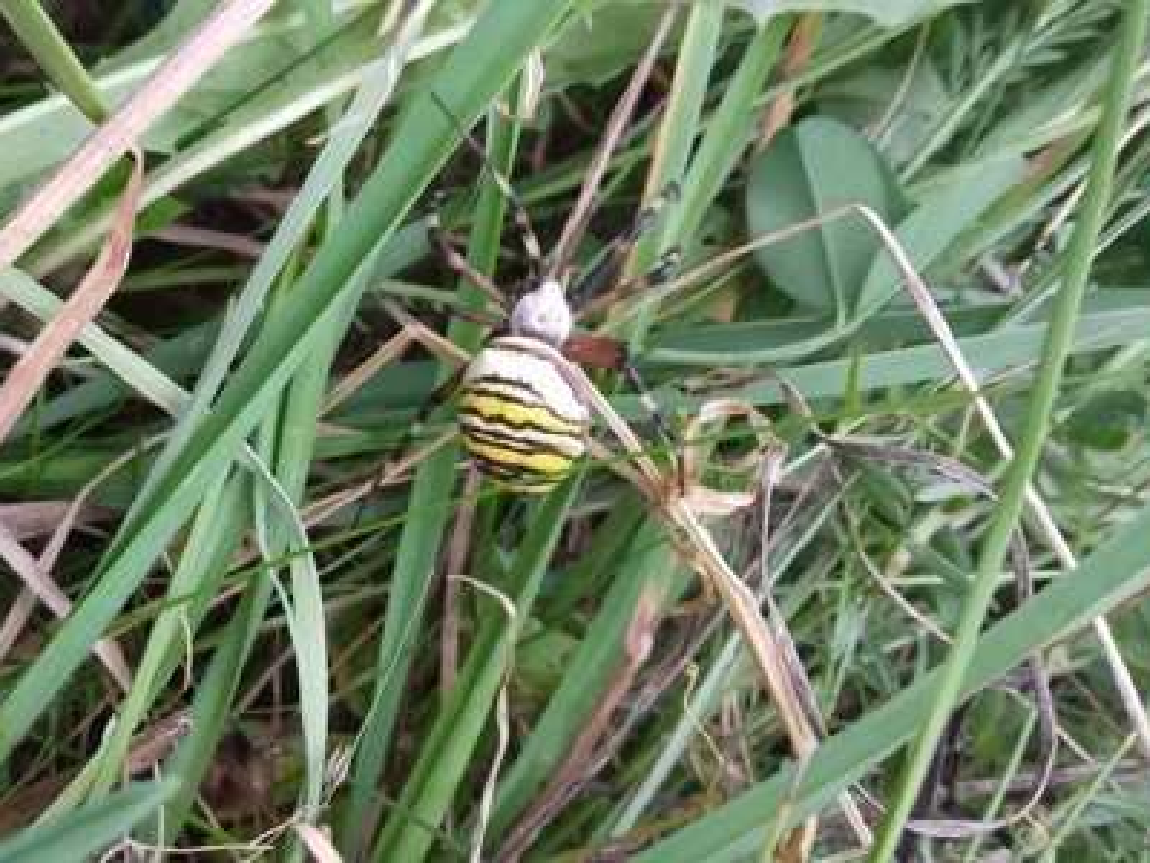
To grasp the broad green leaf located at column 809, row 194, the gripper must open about 12 mm.
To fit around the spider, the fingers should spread 20 mm.
